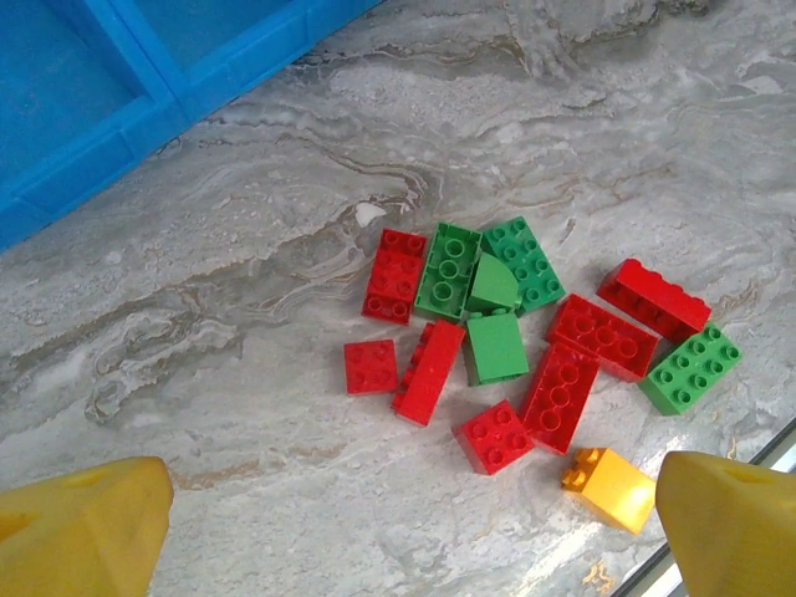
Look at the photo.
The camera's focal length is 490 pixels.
> Along the image's horizontal, which way should someone push the green brick @ (454, 251) to move it toward the red lego @ (634, 289), right or left?
Right
> Measuring horizontal pixel position from the image's left edge, is the green lego @ (703, 360) nearer to that edge than the green brick @ (454, 251)?
No
> If a spotlight crossed the photo starting at the right edge, would it light the red lego @ (634, 289) after or before lighting the centre?
Before
